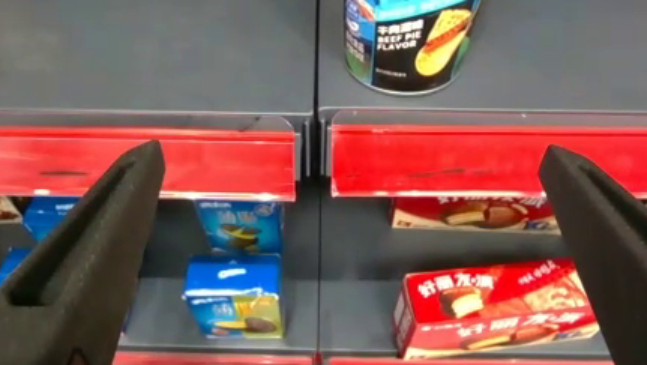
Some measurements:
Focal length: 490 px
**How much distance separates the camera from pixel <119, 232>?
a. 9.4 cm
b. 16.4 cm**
a. 9.4 cm

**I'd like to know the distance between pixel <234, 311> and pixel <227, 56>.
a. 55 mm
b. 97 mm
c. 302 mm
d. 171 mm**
c. 302 mm

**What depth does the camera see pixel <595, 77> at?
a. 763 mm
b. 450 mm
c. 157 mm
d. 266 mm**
d. 266 mm

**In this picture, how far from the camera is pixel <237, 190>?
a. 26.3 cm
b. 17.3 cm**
a. 26.3 cm

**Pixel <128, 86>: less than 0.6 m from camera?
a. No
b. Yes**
b. Yes

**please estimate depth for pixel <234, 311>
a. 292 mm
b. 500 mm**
b. 500 mm

